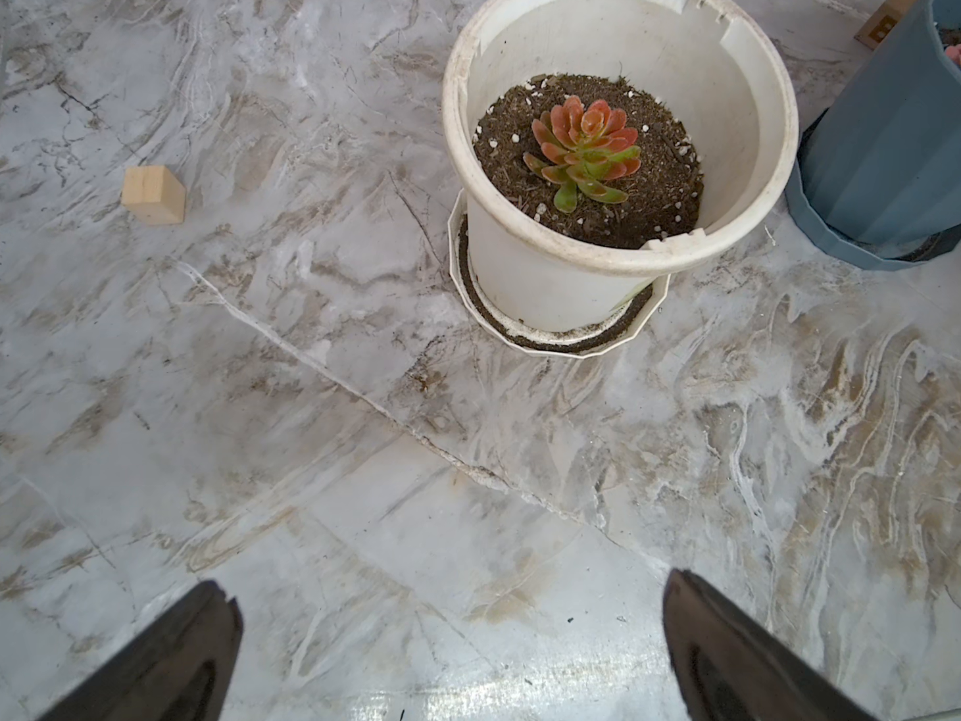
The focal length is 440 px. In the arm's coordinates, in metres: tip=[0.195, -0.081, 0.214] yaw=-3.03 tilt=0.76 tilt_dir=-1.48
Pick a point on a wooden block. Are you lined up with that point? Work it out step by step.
Wooden block: at (154, 193)
Spot straight below the gripper: (445, 527)
Offset right in the picture: about -0.215 m
Offset up in the picture: about 0.222 m
Picture right, in the arm's axes = (cos(yaw), sin(yaw)) = (cos(-3.03), sin(-3.03)) = (-0.994, -0.111)
Picture up, in the arm's axes = (-sin(yaw), cos(yaw)) = (0.111, -0.994)
Move = offset right * picture right + offset up * picture up = -0.215 * (-0.994, -0.111) + 0.222 * (0.111, -0.994) = (0.238, -0.197) m
Target = tip + move = (0.195, -0.081) + (0.238, -0.197) = (0.433, -0.278) m
Distance to move = sqrt(0.238^2 + (-0.197)^2) = 0.309 m
Lined up (within 0.02 m)? 0.309 >= 0.02, so no
